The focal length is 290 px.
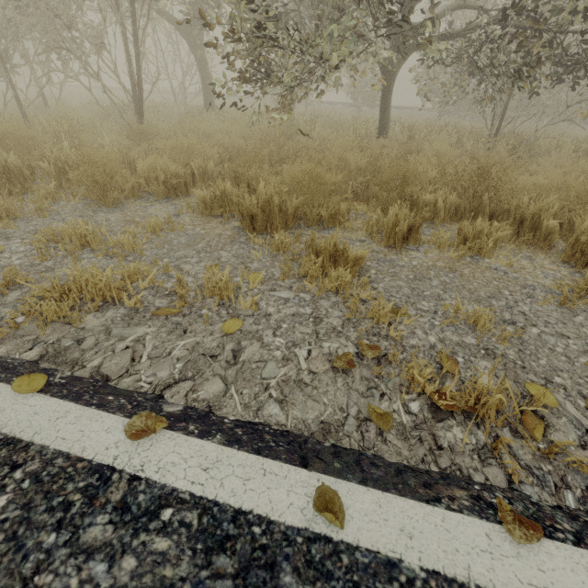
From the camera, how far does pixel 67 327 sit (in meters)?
1.63

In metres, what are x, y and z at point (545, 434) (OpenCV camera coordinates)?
(1.08, 0.60, 1.27)

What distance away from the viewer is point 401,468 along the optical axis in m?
1.06

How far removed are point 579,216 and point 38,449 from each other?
4.80m

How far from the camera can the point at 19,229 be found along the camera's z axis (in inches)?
106

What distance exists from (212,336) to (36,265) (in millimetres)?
1619

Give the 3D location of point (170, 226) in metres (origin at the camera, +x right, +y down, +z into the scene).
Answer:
(-1.24, -0.68, 2.94)

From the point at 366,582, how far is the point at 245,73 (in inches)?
227

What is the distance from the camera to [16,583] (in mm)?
690

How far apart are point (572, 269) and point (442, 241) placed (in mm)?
1126

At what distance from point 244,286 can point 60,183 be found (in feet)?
10.9

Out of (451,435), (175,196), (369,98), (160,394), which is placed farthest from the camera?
(369,98)

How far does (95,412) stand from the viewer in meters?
1.09

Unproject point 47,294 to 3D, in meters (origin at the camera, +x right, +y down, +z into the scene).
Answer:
(-1.38, 0.00, 1.64)

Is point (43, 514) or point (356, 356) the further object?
point (356, 356)

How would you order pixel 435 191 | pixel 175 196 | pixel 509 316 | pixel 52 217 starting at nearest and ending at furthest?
pixel 509 316 → pixel 52 217 → pixel 175 196 → pixel 435 191

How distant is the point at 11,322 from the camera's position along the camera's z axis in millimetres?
1507

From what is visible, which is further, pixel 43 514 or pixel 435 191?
pixel 435 191

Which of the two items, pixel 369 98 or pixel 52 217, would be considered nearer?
pixel 52 217

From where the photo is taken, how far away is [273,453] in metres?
1.02

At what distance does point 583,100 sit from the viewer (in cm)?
620

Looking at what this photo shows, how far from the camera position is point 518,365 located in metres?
1.61

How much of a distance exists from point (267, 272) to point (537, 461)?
1.82 meters
